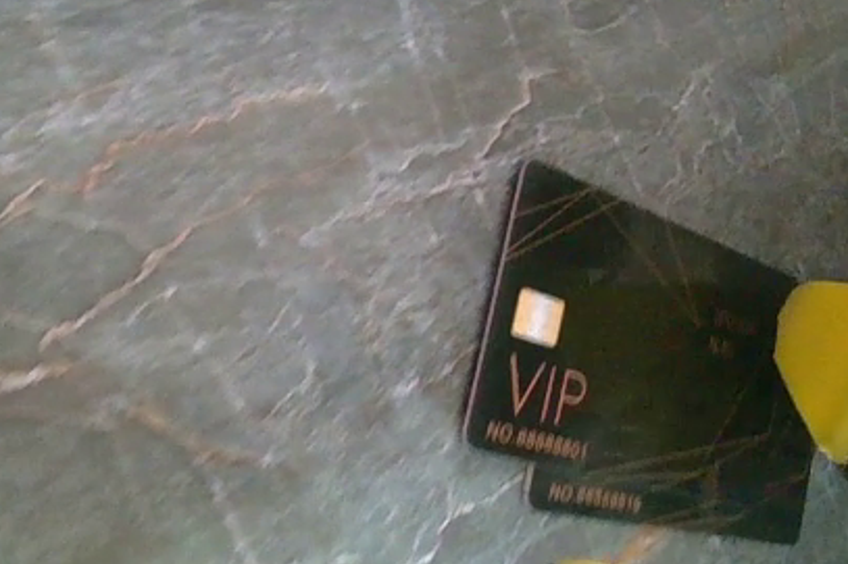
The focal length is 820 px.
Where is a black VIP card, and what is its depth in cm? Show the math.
Location: (624, 373)
Edges: (621, 516), (684, 229)
Size in pixels = √((684 − 621)² + (516 − 229)²) = 294 px
Real size ≈ 6.0 cm
Distance from the camera = focal length × real size ÷ size in pixels = 820 × 6.0 ÷ 294 = 16.7 cm
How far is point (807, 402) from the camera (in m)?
0.155
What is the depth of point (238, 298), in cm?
12.5
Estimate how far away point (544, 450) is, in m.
0.153
